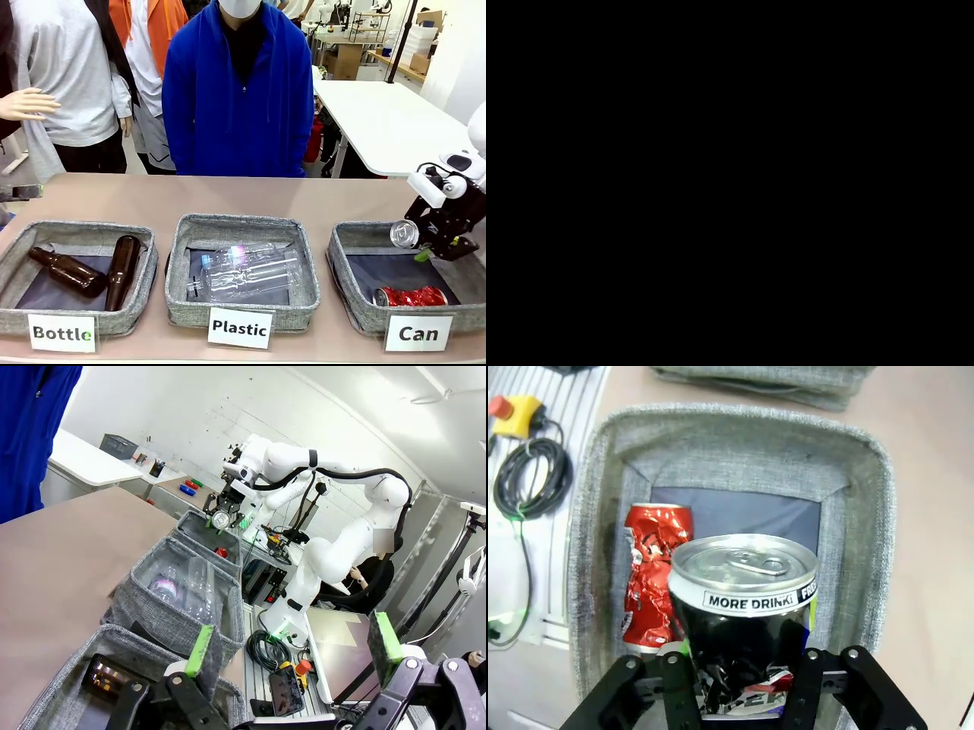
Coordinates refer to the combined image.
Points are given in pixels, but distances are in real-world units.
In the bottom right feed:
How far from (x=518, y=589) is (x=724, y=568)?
1.406 feet

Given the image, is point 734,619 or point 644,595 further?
point 644,595

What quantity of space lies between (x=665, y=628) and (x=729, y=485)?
0.446ft

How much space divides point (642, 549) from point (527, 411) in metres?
0.387

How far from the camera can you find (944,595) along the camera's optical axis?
269 mm

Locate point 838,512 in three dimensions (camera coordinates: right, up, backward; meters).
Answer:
(0.099, 0.038, -0.241)

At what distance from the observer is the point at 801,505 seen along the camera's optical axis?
247mm

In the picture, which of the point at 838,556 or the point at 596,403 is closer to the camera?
the point at 838,556

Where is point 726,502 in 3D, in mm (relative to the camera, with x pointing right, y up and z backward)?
(-5, 47, -248)

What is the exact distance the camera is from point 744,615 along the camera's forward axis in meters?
0.096

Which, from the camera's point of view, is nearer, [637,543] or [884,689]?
[884,689]

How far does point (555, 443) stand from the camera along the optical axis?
1.197 feet

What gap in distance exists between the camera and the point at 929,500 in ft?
0.868

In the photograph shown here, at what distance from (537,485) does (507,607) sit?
216 millimetres

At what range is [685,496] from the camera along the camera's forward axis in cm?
24.7

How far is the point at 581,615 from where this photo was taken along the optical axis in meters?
0.176

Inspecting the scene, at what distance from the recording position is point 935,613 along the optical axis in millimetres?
269
